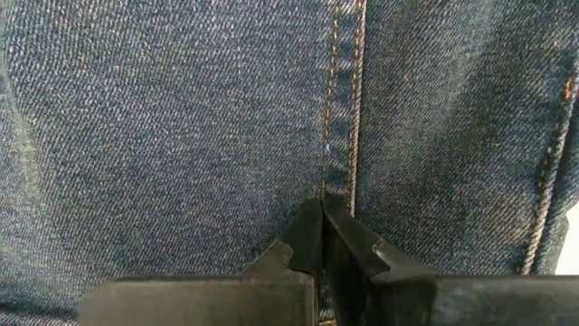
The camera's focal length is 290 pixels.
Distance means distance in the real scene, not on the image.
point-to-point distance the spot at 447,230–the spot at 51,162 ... 6 inches
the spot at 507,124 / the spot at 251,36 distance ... 4 inches
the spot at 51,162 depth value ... 4 inches
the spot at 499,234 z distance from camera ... 4 inches
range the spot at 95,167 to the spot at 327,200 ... 3 inches
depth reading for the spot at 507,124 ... 4 inches
